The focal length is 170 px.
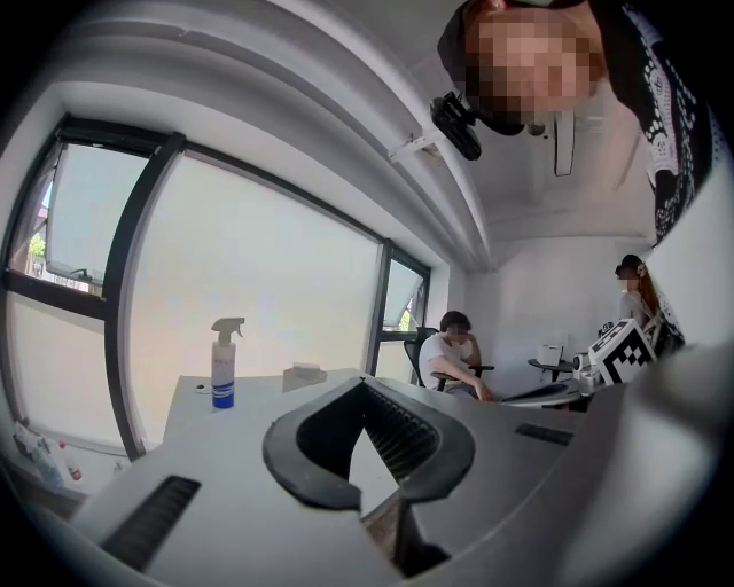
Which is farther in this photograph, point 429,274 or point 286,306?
point 429,274

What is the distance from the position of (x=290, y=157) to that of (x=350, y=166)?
0.341 m

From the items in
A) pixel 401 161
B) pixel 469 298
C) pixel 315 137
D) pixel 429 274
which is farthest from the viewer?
pixel 469 298

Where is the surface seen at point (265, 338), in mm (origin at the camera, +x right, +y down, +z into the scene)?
(-562, 251, 901)

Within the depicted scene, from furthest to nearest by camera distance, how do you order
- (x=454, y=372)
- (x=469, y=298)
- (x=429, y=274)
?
(x=469, y=298), (x=429, y=274), (x=454, y=372)

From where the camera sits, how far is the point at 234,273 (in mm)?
788

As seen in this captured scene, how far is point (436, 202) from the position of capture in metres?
1.173

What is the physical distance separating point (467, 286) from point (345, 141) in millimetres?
2542

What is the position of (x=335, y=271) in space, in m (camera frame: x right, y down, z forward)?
(-0.204, -0.174, 1.238)

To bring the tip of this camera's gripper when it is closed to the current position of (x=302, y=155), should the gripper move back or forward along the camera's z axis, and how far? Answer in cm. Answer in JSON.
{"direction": "forward", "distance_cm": 57.0}

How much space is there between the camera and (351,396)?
0.094 m

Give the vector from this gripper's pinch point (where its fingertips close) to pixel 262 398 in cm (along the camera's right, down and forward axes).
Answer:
(-31.8, 26.3, 32.9)

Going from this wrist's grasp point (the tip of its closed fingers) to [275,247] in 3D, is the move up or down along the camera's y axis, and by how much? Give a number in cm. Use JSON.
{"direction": "up", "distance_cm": 33.8}

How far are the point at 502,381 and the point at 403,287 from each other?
200.2 cm

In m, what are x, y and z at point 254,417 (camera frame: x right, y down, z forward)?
(-0.275, 0.310, 0.338)

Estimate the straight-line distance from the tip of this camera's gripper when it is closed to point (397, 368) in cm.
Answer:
183.7

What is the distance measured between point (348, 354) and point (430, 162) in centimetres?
148.0

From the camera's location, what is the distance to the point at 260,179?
0.806m

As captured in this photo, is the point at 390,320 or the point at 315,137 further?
the point at 390,320

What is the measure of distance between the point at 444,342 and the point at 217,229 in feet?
5.387

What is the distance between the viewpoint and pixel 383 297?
1.461 metres

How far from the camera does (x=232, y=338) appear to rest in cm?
77.6

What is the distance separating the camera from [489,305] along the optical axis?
2.239 metres

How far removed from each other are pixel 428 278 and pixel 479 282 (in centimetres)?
105.4

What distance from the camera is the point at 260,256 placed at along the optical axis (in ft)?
2.893

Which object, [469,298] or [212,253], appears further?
[469,298]

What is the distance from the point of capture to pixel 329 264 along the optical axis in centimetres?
120.4
